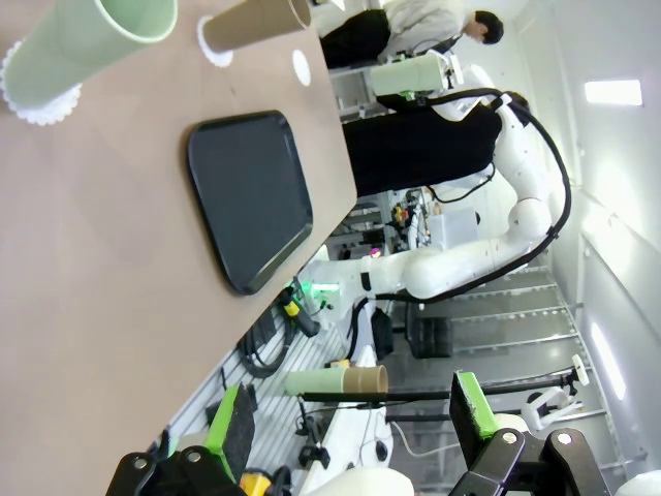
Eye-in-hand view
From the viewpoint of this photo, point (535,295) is 424.0 cm away.
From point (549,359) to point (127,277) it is 403.3 cm.
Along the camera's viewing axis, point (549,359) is 333.9 cm out.
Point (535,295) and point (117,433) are 484.2 cm apart.
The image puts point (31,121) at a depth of 25.0 cm.
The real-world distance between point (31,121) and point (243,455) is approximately 33.8 cm.
